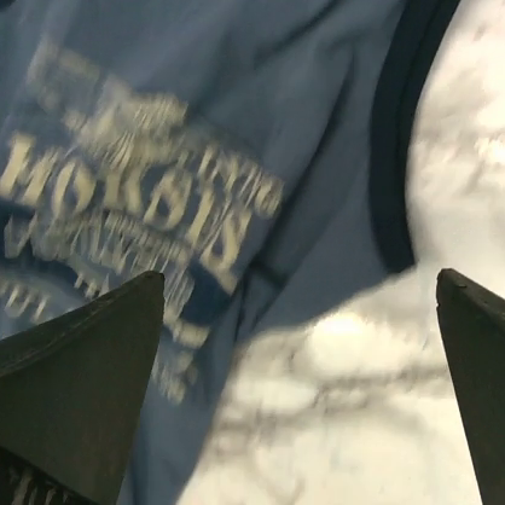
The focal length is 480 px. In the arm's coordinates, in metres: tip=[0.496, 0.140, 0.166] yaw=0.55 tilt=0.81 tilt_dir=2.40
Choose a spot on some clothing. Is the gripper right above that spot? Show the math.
Clothing: pixel (181, 100)
Spot straight below the gripper: (372, 227)
Error right in the picture ~ -0.118 m
Error up in the picture ~ 0.078 m
Picture right, in the arm's axes = (cos(yaw), sin(yaw)) = (cos(0.55), sin(0.55)) = (0.853, 0.523)
Picture up, in the arm's axes = (-sin(yaw), cos(yaw)) = (-0.523, 0.853)
Move = error right * picture right + error up * picture up = -0.118 * (0.853, 0.523) + 0.078 * (-0.523, 0.853) = (-0.141, 0.005) m
Target = tip + move = (0.496, 0.140) + (-0.141, 0.005) = (0.355, 0.145) m
Distance to move = sqrt((-0.141)**2 + 0.005**2) = 0.141 m
Lined up (within 0.02 m)? 0.141 >= 0.02, so no
